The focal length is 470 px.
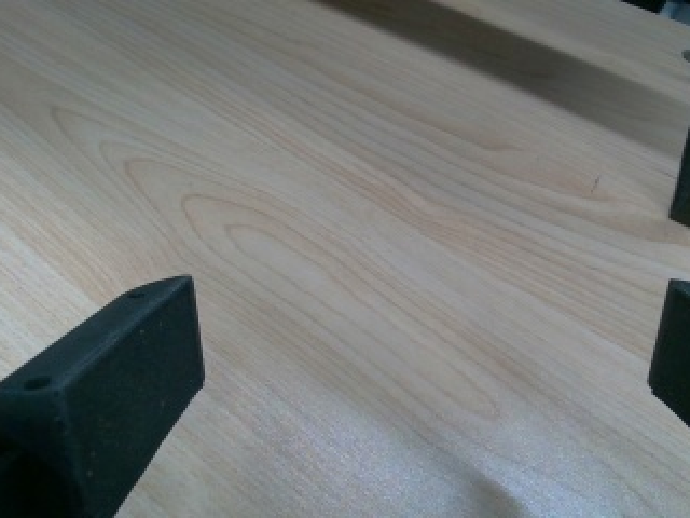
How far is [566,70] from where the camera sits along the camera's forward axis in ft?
0.652

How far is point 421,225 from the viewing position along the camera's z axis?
12.0 centimetres

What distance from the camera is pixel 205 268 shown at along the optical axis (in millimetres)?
101

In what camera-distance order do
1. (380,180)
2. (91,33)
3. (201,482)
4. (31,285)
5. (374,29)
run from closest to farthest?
(201,482), (31,285), (380,180), (91,33), (374,29)

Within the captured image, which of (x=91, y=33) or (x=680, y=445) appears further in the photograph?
(x=91, y=33)

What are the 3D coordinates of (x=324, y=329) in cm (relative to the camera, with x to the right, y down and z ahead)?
(-0.4, 1.4, 9.5)

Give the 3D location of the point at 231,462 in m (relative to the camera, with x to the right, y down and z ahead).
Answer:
(-0.018, 0.032, 0.075)

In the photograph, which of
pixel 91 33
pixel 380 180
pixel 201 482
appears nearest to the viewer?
pixel 201 482

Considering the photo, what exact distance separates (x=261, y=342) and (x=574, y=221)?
93mm

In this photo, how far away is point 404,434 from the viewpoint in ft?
0.268

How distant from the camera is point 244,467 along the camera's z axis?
2.96 inches

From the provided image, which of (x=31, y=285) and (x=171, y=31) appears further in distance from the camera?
(x=171, y=31)

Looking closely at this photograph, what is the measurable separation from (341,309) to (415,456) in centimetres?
3.3

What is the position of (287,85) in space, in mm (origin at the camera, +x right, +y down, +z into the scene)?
(-19, -58, 159)

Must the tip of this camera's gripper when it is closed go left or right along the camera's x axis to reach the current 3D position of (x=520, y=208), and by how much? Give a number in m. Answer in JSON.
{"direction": "right", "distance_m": 0.032}

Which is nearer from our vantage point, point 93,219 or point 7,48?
point 93,219

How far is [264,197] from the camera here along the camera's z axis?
0.119 metres

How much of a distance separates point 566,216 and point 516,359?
0.179 feet

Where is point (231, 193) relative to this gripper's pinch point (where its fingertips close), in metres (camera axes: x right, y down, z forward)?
(-0.046, -0.023, 0.007)

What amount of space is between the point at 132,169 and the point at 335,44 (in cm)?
10.2

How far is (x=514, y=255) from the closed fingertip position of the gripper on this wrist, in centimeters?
2.6

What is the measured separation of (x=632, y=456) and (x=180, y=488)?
0.079 metres

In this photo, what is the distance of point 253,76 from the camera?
160mm

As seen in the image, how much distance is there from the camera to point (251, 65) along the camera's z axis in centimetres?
16.5

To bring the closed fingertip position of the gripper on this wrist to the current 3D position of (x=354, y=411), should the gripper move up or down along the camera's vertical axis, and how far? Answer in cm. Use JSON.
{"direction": "down", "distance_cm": 2.1}

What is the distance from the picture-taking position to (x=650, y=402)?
3.59 inches

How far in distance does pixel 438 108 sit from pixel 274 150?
0.063 metres
